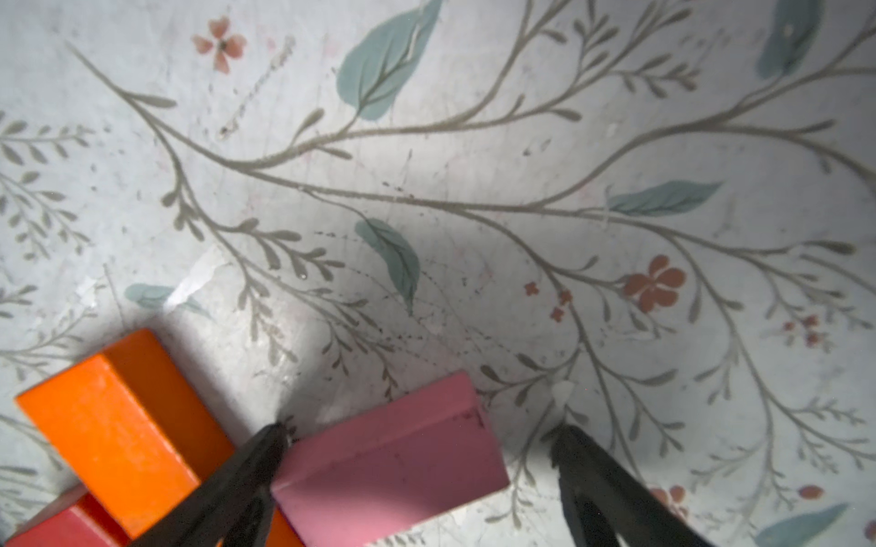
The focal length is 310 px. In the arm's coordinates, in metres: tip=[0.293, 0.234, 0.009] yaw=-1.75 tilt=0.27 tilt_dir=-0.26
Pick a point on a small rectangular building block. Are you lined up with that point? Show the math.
Small rectangular building block: at (389, 454)
Going straight down, the gripper lands at: (427, 443)
Offset right in the image ≈ -0.010 m
Offset up in the image ≈ 0.007 m (measured parallel to the ground, though from here the point appears below the landing spot)
Image right, in the arm's axes = (cos(yaw), sin(yaw)) = (cos(-1.75), sin(-1.75)) = (-0.178, -0.984)
Image up, in the arm's axes = (-sin(yaw), cos(yaw)) = (0.984, -0.178)
Move = offset right × image right + offset up × image up = -0.010 × (-0.178, -0.984) + 0.007 × (0.984, -0.178) = (0.009, 0.009) m
Target = tip + move = (0.293, 0.234) + (0.009, 0.009) = (0.302, 0.243) m
Distance to move = √(0.009² + 0.009²) = 0.013 m
Lined up (within 0.02 m)? 0.013 < 0.02, so yes
